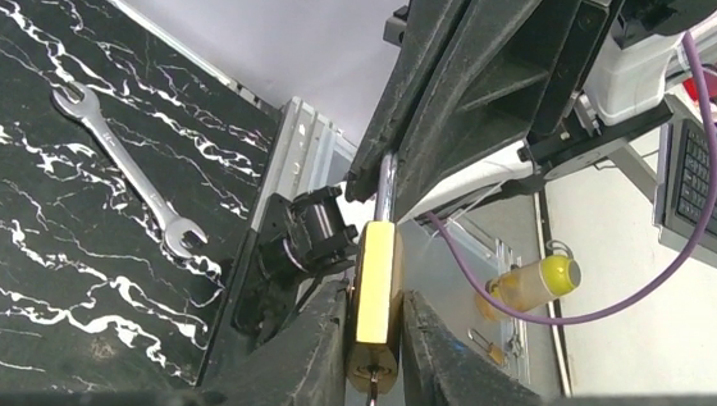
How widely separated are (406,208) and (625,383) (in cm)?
253.8

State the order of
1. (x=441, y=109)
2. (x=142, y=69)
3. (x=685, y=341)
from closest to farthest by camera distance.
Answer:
1. (x=441, y=109)
2. (x=142, y=69)
3. (x=685, y=341)

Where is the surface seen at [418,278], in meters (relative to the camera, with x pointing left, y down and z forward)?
(-0.095, 0.120, 0.869)

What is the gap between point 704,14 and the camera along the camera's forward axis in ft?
0.900

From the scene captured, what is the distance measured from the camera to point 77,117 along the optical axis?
586 mm

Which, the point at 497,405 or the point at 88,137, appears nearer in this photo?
the point at 497,405

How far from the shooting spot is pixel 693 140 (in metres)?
0.697

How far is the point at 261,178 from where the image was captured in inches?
29.02

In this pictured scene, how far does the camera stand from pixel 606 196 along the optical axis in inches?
118.06

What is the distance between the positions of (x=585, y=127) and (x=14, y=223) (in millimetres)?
519

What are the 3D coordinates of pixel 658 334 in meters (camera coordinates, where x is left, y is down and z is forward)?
(-1.296, 0.569, 2.295)

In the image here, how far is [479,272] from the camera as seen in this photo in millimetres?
1002

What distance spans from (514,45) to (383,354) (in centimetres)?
11.8

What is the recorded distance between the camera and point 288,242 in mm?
623

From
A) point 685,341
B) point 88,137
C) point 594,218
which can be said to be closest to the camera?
point 88,137

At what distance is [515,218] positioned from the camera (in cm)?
299.5

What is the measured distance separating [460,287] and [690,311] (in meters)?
1.824

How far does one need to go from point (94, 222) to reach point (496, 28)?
1.640 feet

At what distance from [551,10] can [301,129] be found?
67.4 cm

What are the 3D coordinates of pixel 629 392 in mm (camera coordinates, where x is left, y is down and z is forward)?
(-1152, 805, 2254)

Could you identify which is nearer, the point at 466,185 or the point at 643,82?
the point at 643,82

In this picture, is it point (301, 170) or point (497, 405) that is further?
point (301, 170)

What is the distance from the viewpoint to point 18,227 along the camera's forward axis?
50.0 cm
